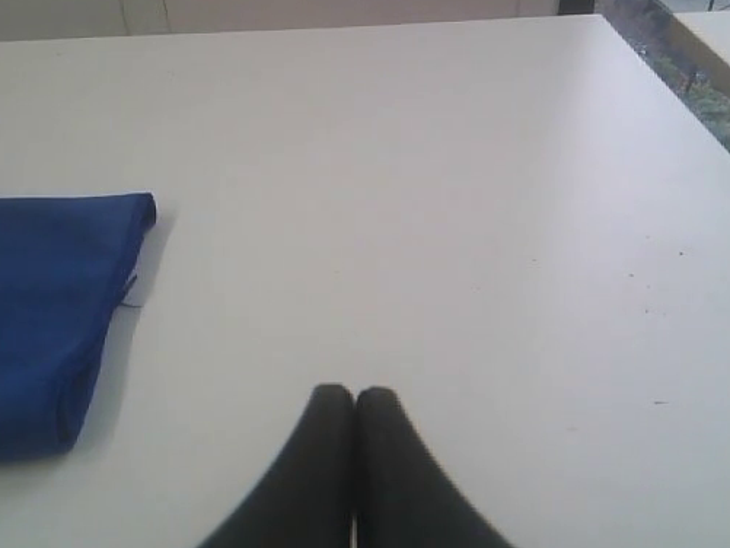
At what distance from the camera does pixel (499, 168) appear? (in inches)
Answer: 19.0
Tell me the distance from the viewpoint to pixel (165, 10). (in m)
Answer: 0.851
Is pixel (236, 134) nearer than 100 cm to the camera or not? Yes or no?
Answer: yes
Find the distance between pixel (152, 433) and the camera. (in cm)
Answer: 31.4
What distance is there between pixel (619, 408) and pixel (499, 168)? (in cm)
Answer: 21.0
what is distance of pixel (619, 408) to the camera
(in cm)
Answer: 31.9
